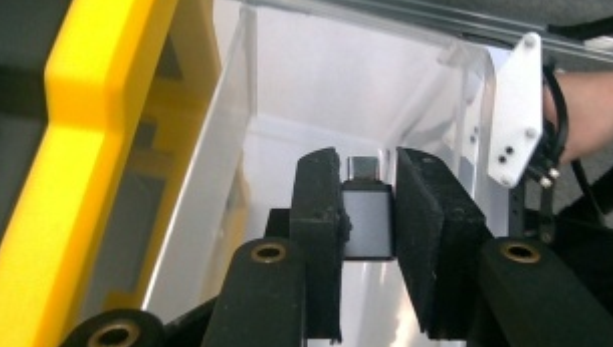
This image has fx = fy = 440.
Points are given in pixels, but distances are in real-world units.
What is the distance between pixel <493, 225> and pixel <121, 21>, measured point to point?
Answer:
30.3 centimeters
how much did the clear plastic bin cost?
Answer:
can't tell from the photo
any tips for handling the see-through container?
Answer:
lift it gently and avoid scratching it
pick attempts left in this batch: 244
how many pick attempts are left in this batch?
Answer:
244 pick attempts
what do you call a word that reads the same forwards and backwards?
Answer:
a palindrome
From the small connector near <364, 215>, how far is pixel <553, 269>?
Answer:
4.6 centimeters
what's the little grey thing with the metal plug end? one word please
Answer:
adapter
